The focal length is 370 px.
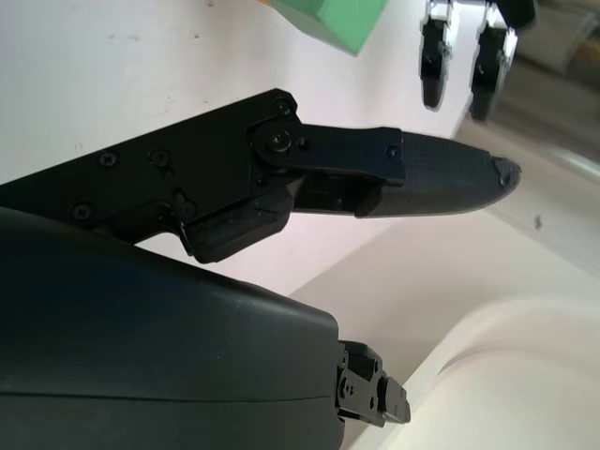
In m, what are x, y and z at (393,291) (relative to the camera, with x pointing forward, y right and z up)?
(0.884, 0.205, -0.156)

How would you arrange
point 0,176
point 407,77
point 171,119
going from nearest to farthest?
point 0,176 < point 171,119 < point 407,77

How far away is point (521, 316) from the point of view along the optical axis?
0.83 metres

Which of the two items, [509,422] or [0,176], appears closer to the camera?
[0,176]

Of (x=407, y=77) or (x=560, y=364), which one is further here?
(x=560, y=364)

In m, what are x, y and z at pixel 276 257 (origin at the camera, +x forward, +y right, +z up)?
(0.585, -0.050, -0.050)

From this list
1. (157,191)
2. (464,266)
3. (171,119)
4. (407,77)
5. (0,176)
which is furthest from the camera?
(464,266)

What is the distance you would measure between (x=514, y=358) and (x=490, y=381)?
100mm

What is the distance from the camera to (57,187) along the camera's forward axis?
70 mm

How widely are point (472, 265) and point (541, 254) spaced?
0.700ft

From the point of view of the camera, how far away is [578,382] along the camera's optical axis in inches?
30.93

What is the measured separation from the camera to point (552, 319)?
80.7 centimetres

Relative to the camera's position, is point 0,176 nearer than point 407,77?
Yes

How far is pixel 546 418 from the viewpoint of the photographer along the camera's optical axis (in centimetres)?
72.0

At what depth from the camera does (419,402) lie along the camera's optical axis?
0.70 meters

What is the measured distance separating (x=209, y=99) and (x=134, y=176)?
0.28 m

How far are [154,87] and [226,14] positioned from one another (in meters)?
0.08

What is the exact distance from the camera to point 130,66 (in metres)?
0.26

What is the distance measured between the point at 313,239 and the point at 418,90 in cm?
29.3

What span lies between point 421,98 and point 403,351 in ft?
1.70

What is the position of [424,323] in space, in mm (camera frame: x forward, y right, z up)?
(841, 266, -224)

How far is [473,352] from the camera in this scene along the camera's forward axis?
83.4cm

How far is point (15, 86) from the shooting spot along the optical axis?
22.6cm
